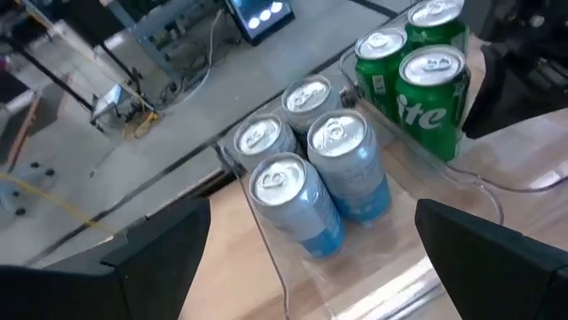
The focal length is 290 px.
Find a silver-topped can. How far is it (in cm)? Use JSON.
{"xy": [343, 149], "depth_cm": 24.8}
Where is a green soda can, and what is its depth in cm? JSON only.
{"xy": [435, 28], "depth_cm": 29.4}
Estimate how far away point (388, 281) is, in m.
0.289
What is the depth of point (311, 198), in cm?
25.0
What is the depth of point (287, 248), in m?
0.353
